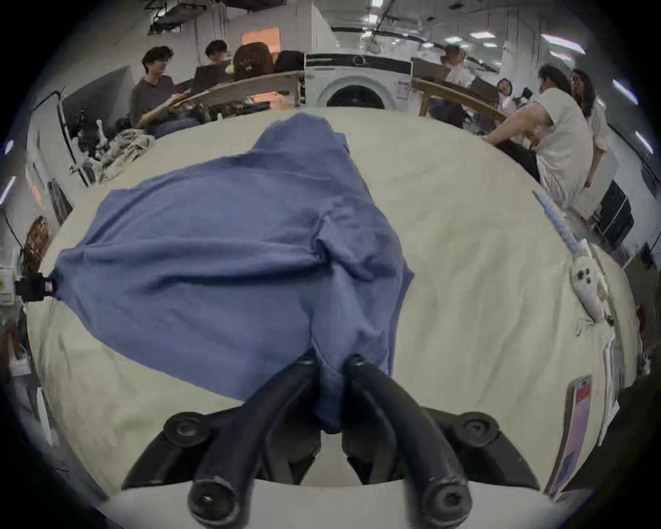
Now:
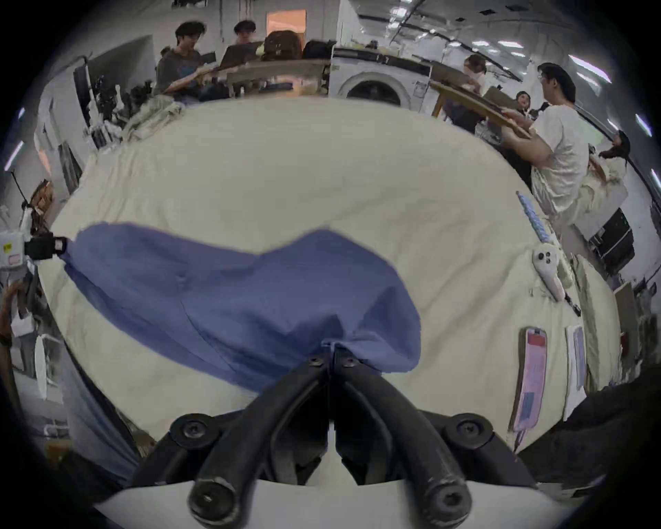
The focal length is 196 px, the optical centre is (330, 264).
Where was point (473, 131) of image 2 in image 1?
[461, 130]
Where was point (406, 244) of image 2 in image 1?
[429, 321]
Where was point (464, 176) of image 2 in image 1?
[480, 184]
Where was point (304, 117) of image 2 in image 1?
hidden
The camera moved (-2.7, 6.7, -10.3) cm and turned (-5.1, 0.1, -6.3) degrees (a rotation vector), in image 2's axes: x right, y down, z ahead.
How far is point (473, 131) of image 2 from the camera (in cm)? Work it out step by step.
Match in image 1: (461, 130)
Lens distortion: too large to triangulate
Estimated depth ≈ 124.8 cm
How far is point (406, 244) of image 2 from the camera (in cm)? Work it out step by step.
Match in image 1: (429, 321)
Lens distortion: too large to triangulate
Estimated depth ≈ 24.5 cm
